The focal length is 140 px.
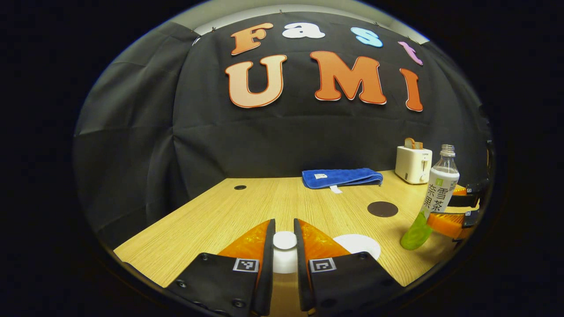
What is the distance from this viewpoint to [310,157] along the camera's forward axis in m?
0.680

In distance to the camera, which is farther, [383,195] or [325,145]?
[325,145]

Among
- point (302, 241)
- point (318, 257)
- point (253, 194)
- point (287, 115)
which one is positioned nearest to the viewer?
point (318, 257)

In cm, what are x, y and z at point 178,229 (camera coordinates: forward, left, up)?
(25.6, 27.5, -20.1)

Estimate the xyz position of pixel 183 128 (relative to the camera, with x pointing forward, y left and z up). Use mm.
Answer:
(594, 522, 203)

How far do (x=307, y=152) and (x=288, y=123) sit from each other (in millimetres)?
181

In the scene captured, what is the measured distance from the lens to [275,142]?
67.4cm

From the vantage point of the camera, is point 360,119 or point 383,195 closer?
point 383,195

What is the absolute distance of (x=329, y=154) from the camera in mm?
661

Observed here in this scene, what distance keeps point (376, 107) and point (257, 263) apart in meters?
0.781

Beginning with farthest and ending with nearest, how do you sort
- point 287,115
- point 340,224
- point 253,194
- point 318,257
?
point 287,115 > point 253,194 > point 340,224 > point 318,257

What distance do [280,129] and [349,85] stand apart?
0.432m

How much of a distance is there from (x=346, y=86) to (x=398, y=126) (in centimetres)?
37.1

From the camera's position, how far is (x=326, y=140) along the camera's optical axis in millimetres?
642

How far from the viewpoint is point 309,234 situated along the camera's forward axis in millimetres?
112

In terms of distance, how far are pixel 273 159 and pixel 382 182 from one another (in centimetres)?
53.5

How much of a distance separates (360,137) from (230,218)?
0.672 m

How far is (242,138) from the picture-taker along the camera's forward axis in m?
0.676

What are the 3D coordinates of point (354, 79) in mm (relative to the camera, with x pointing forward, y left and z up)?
(505, -348, 455)

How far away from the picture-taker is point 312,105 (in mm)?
600

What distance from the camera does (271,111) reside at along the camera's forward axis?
630 mm

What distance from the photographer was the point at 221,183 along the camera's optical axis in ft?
2.228

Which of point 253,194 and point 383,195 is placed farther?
point 253,194
